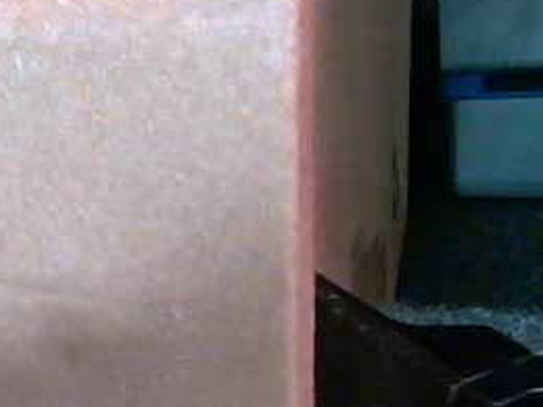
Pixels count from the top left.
Q1. I'd like the distance from the camera to pixel <450, 76>.
A1. 0.354 meters

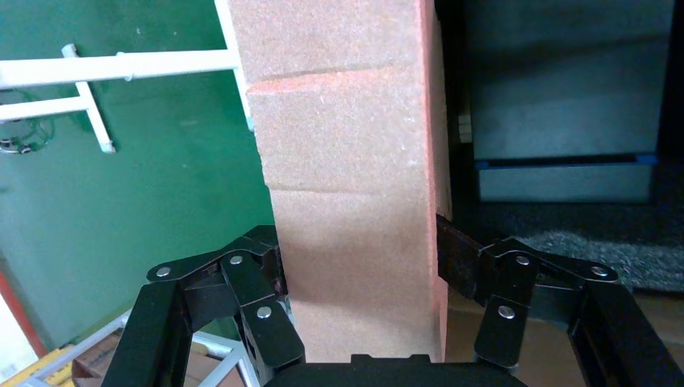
Q2. I'd like the distance from the camera to pixel <111, 338>.
A2. 1.506 meters

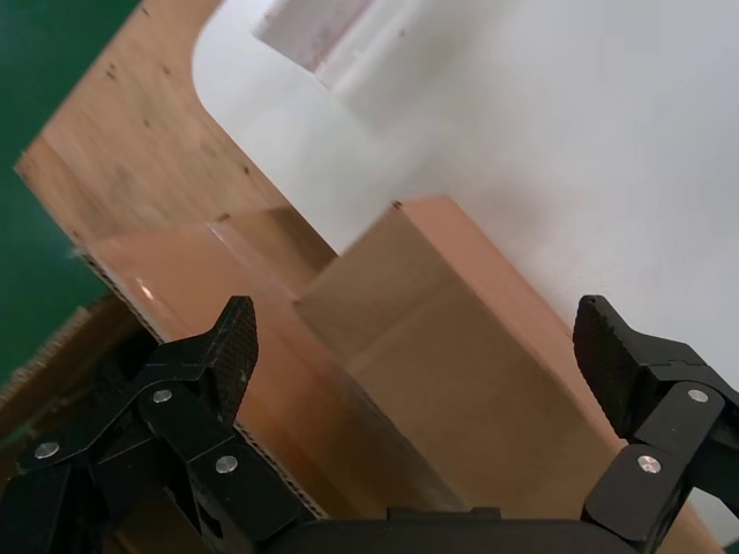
Q3. I'd like the distance from the camera to pixel <195, 289>.
A3. 0.235 meters

